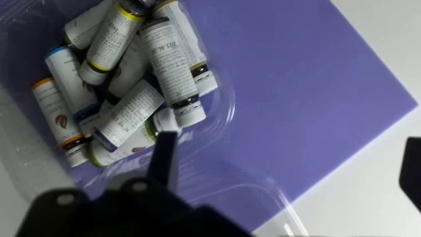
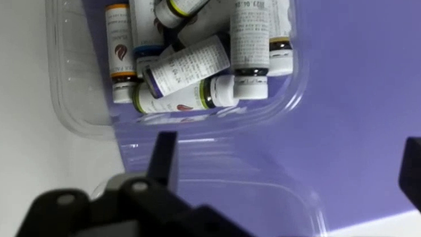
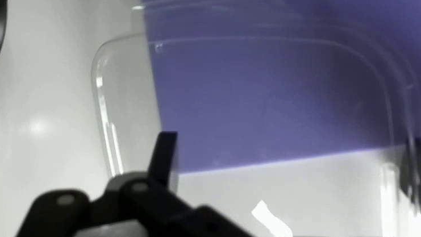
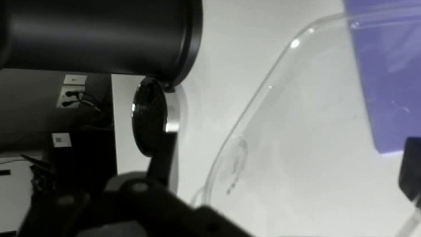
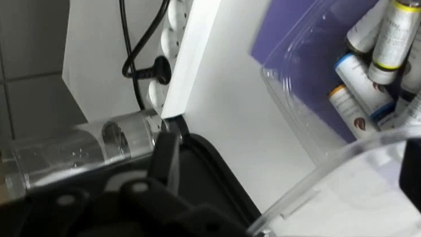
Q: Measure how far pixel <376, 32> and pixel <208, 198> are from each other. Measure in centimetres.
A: 31.3 cm
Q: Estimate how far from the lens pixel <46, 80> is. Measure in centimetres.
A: 178.1 cm
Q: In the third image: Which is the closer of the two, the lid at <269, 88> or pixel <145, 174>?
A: Pixel <145, 174>
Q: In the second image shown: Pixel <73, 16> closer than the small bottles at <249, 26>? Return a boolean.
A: False
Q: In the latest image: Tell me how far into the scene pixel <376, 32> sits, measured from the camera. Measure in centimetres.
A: 32.9 cm
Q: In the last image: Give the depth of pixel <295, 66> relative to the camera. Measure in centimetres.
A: 43.0 cm
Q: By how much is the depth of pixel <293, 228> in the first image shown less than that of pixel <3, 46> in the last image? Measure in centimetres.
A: 126.0 cm
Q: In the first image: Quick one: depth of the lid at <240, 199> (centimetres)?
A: 34.0 cm
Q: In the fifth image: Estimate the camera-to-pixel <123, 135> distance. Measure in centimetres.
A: 59.5 cm
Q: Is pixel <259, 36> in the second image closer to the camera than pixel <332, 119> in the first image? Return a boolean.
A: True
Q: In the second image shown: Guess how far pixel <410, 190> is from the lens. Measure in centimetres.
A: 15.4 cm
